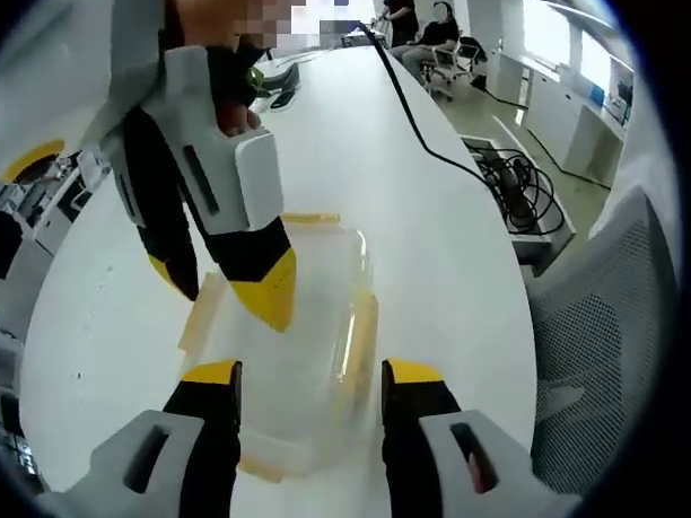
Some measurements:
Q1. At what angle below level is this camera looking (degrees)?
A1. 57°

